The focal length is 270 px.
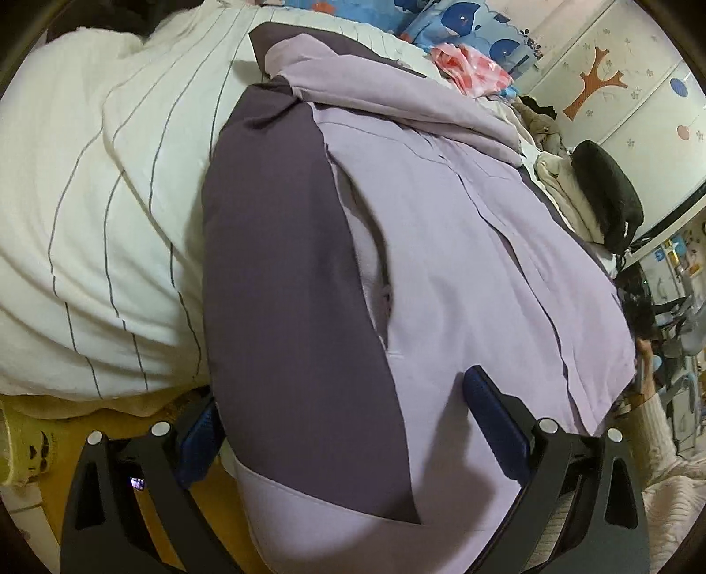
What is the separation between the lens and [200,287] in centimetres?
16.6

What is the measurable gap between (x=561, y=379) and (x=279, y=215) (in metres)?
0.266

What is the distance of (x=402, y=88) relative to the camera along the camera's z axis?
0.936 ft

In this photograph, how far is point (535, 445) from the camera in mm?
61

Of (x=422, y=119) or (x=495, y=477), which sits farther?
(x=422, y=119)

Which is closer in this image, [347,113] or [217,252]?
[217,252]

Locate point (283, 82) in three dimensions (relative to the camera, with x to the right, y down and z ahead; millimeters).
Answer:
(-75, -230, 220)

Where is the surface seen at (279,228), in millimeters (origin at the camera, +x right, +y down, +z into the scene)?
(-35, -32, 123)

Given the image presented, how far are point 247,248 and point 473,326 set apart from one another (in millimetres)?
128

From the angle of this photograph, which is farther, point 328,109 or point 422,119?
point 422,119

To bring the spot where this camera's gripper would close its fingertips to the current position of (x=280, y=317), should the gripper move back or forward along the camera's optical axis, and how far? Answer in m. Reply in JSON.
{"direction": "back", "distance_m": 0.030}

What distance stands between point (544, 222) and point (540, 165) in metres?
0.464

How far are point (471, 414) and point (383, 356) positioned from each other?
2.08 inches

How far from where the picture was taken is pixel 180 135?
0.600ft

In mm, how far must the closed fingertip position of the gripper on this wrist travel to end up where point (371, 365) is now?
26

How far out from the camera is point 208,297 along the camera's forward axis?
102 mm

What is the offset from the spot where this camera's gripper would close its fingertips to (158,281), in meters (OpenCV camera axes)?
(-0.130, -0.045, 0.019)

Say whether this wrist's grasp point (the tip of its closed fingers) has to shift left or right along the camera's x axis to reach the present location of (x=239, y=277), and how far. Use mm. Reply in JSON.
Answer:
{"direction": "left", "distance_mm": 46}

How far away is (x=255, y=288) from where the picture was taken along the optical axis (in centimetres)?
10.3

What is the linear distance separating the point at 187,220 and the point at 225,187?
0.049m

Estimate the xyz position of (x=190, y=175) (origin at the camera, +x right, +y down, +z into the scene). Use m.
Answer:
(-0.123, -0.092, 0.167)

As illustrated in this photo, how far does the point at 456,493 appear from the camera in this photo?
0.089 m

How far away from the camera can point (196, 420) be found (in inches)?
2.88

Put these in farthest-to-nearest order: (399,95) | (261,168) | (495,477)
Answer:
(399,95), (261,168), (495,477)

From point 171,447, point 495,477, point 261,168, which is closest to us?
point 171,447

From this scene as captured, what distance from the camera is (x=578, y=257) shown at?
0.280 meters

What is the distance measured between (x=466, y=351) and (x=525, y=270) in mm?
160
